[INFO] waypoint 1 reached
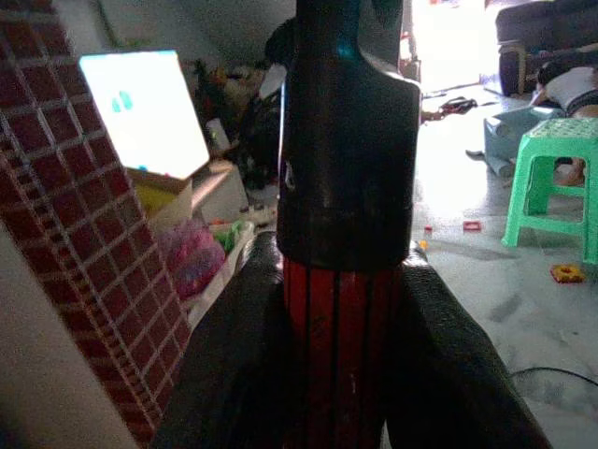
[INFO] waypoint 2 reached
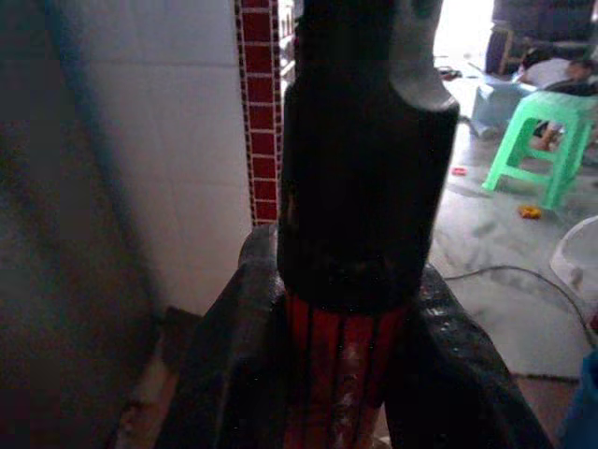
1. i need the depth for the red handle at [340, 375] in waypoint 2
About 6.5 centimeters.
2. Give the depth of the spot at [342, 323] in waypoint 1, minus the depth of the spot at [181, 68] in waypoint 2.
-59.7 centimeters.
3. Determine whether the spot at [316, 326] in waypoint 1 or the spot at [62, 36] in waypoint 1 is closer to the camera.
The spot at [316, 326] in waypoint 1.
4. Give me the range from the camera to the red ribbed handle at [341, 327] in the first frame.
About 6.2 centimeters.
